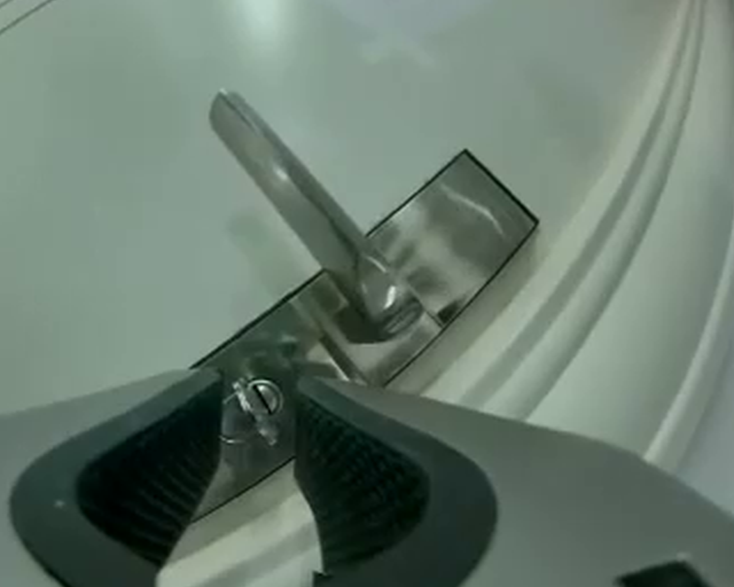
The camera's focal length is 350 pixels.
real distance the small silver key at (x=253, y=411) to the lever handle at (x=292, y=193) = 4 inches
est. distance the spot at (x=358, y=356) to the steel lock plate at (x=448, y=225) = 4 inches
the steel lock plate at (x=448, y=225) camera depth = 9 inches
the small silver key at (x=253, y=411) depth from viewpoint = 7 inches
